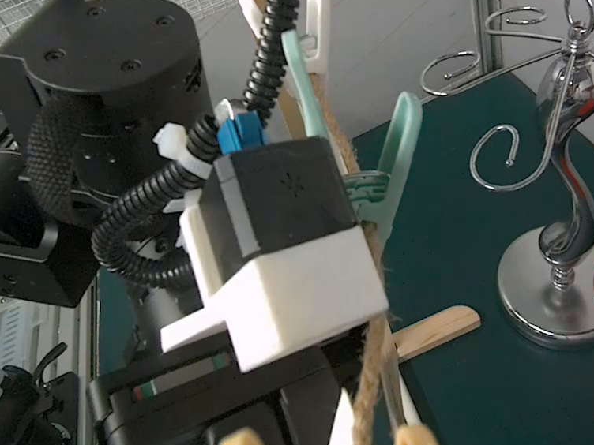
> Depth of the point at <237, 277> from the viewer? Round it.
The point at <237, 277> sits about 6 in away.
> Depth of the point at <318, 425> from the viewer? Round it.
The point at <318, 425> sits about 7 in away.
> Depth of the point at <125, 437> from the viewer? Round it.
The point at <125, 437> sits about 7 in away.
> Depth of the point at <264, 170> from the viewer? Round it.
The point at <264, 170> sits about 6 in away.
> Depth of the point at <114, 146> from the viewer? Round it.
The point at <114, 146> sits about 8 in away.
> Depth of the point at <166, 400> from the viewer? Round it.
The point at <166, 400> sits about 7 in away.
